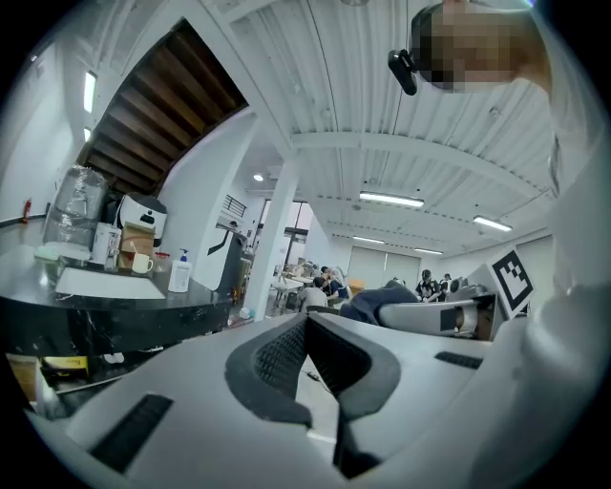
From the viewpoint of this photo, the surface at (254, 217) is 4.78m away.
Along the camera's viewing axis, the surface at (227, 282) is 1.71m out.
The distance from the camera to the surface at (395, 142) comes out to 1.41m.
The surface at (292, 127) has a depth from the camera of 1.71m.
